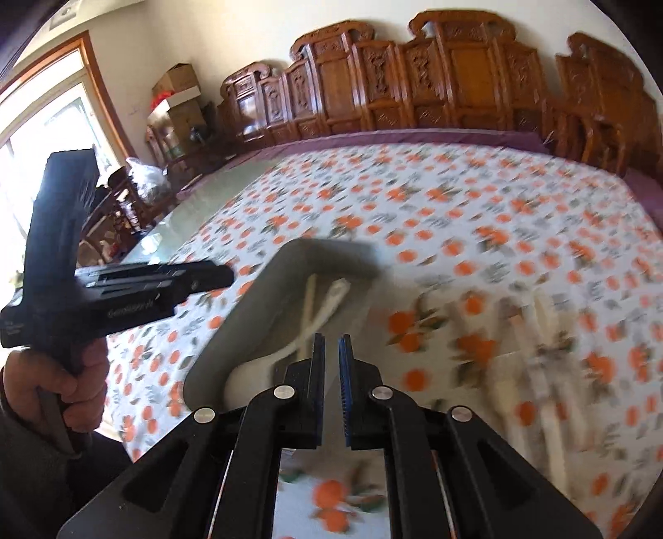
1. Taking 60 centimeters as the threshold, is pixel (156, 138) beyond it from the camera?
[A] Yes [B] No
A
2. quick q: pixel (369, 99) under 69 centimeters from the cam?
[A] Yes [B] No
B
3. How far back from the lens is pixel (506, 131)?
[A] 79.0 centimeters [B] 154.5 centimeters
A
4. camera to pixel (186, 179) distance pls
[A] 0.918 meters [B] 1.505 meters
B
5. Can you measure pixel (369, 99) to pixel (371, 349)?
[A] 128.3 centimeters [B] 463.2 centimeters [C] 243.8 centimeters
A
